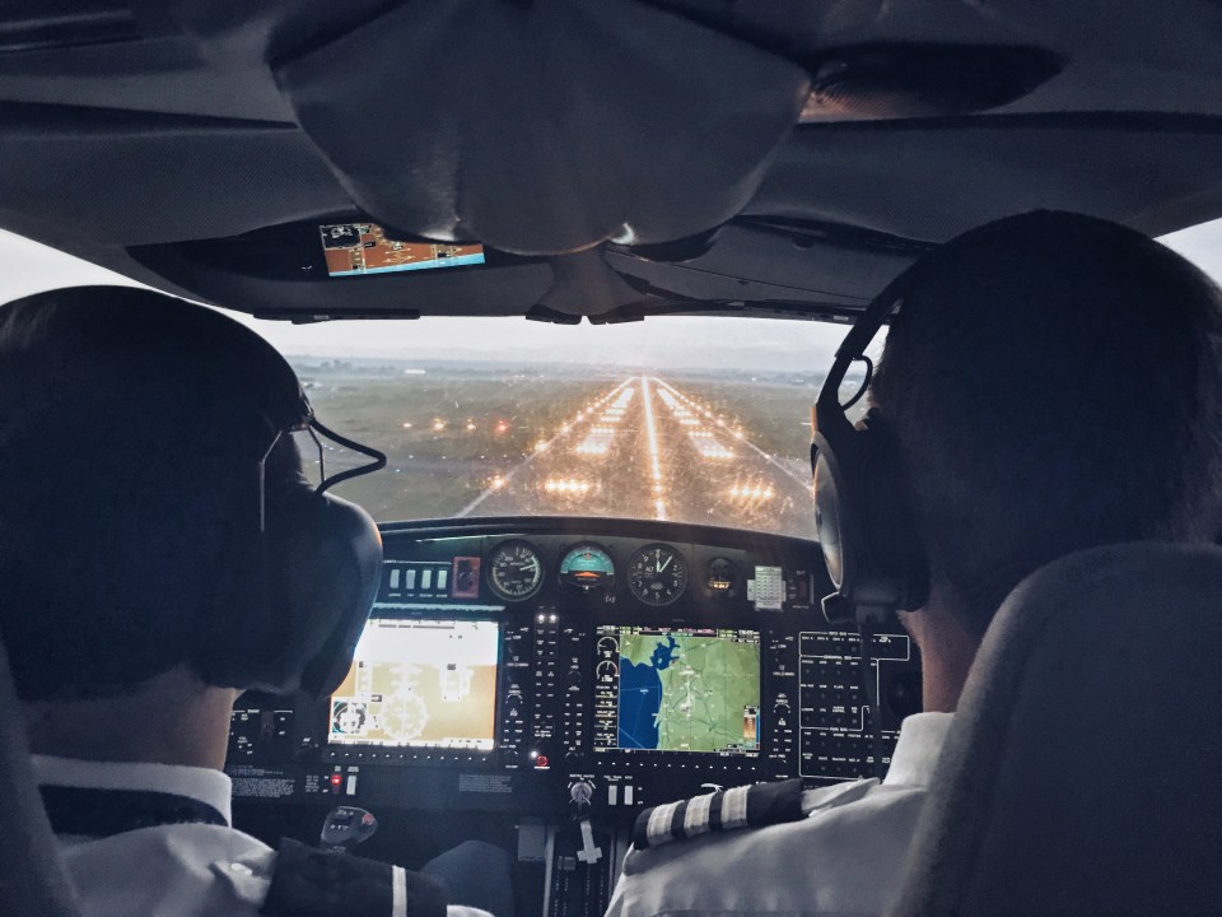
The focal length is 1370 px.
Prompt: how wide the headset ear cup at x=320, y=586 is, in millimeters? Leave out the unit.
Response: 61

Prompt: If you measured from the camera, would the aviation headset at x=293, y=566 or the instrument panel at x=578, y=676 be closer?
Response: aviation headset

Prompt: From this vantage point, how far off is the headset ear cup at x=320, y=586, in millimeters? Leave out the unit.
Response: 790

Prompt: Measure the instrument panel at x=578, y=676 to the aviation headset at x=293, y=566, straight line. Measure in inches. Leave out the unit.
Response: 34.1

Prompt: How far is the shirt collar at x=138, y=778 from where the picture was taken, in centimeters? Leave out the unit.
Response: 70.0

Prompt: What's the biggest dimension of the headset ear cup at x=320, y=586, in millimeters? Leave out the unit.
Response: 116

